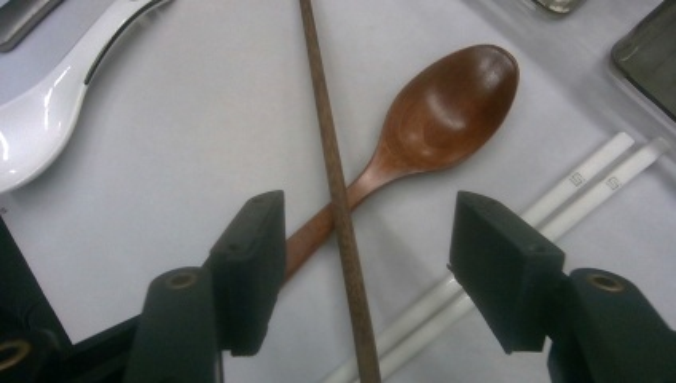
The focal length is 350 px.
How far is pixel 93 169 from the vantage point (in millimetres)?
155

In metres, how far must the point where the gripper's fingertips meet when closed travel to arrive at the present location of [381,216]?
0.035

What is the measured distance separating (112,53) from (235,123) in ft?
0.249

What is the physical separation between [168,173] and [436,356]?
0.442 feet

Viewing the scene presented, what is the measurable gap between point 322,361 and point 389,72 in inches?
5.07

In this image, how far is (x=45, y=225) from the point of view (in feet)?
0.487

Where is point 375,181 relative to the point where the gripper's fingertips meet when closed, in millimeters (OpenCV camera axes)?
(6, -11, 26)

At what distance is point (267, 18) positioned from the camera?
0.174 m

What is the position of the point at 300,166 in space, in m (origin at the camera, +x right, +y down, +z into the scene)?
(-0.016, -0.011, 0.152)

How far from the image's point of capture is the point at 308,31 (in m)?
0.170

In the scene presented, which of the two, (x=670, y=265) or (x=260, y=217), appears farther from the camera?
(x=670, y=265)

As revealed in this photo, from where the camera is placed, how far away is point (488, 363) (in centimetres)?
12.9

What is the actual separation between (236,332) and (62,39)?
0.191m

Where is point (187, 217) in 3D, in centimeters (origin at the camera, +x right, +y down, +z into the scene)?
(-6.4, 1.1, 14.8)

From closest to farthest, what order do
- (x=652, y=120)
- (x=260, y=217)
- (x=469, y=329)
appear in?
(x=260, y=217), (x=469, y=329), (x=652, y=120)

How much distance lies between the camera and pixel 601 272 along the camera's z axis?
6.6 centimetres

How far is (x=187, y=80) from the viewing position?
0.544ft

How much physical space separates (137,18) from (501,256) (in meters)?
0.187

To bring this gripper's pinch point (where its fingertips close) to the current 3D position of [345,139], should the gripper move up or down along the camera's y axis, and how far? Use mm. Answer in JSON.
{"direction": "up", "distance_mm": 30}

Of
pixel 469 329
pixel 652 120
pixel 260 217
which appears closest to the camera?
pixel 260 217

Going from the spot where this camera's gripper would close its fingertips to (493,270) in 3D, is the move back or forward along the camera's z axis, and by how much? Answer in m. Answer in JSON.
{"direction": "back", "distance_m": 0.035}

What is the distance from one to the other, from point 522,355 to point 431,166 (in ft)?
0.259

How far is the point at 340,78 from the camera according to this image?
0.537 feet

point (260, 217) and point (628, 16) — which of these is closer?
point (260, 217)

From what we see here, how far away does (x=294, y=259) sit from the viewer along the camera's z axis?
13.5cm

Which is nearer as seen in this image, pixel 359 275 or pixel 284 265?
pixel 284 265

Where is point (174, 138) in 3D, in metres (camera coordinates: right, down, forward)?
(-0.074, -0.024, 0.158)
